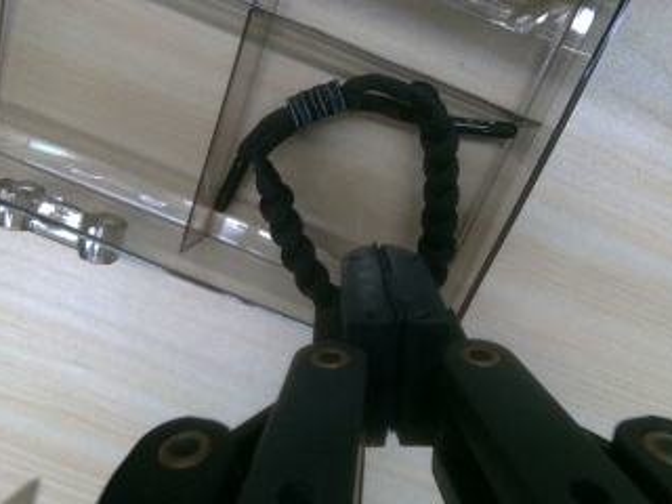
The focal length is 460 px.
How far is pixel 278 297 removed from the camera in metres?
0.14

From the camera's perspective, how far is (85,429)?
0.16m

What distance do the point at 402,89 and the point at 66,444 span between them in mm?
166

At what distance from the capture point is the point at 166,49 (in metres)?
0.12

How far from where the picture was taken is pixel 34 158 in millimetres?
136

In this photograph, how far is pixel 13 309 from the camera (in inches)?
5.91

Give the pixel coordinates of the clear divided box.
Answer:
(544, 148)

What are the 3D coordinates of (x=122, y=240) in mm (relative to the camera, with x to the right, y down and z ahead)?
(-61, -3, 130)

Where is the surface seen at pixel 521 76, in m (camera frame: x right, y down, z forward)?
(0.049, -0.047, 0.121)

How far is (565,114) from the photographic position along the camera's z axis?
113mm

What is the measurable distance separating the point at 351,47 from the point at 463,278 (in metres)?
0.07

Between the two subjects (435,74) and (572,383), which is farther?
(572,383)

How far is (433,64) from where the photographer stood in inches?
4.78

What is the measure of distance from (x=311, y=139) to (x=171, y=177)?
0.04 metres

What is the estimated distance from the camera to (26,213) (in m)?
0.12

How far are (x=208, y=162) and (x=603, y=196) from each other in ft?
0.37

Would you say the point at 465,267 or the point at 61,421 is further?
the point at 61,421
